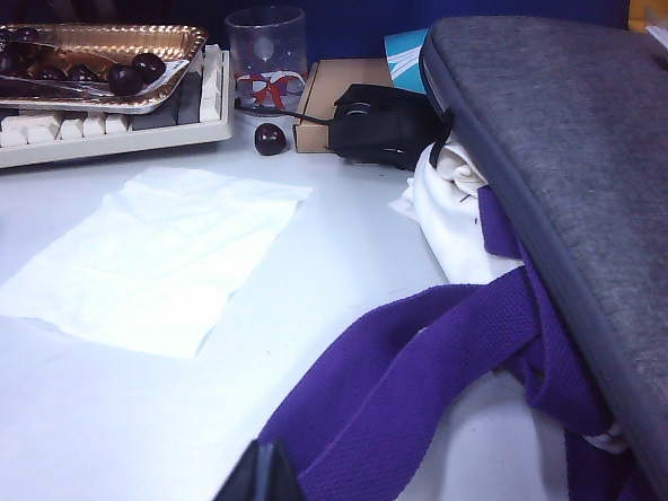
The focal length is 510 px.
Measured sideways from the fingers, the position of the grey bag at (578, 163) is 130 millimetres to the right.
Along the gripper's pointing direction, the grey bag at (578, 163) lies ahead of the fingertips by 168 millimetres.
